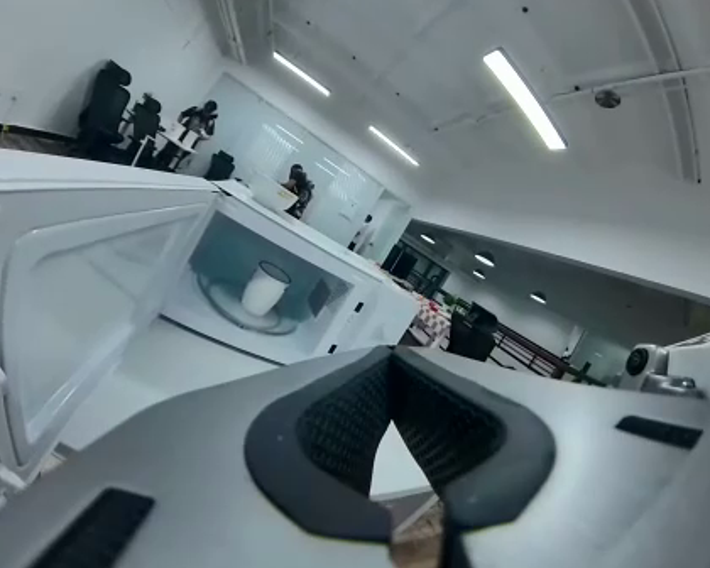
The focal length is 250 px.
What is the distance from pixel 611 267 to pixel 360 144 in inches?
201.04

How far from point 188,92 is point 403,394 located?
5.786 meters

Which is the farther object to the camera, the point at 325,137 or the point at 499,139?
the point at 325,137

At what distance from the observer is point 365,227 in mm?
5521

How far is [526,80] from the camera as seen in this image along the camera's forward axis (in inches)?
51.70

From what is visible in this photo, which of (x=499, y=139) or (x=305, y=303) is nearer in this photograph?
(x=305, y=303)

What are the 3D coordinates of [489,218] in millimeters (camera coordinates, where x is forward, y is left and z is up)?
(3876, -2292, 1051)

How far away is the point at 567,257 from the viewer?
260.2 centimetres

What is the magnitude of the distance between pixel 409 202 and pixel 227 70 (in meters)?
5.037

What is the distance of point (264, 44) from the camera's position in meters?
3.893

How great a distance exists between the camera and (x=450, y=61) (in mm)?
2428

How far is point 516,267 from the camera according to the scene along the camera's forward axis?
5.050 metres

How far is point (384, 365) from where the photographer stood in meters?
0.106

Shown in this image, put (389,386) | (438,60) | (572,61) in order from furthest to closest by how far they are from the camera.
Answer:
(438,60) → (572,61) → (389,386)

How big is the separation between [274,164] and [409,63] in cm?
322.5

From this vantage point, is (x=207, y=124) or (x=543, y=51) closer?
(x=543, y=51)

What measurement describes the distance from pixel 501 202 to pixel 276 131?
462.3cm

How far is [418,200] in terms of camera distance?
5667mm

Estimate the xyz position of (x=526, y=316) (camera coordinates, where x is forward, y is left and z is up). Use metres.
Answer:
(5.269, -3.937, -0.934)

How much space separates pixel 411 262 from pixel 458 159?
263.0 centimetres

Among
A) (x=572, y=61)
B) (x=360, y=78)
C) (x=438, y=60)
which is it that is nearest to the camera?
(x=572, y=61)

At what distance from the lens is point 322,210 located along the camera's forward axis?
5.197 m

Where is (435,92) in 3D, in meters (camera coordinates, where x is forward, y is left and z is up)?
(3.250, -1.262, 3.096)
